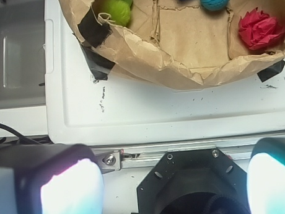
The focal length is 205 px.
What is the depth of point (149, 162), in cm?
28.2
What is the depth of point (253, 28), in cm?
25.8
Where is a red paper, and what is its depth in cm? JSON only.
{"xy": [261, 29], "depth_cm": 25.5}
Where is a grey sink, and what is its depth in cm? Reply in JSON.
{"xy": [10, 51], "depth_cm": 32.5}
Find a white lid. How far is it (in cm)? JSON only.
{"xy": [183, 110], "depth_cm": 28.9}
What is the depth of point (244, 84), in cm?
29.2
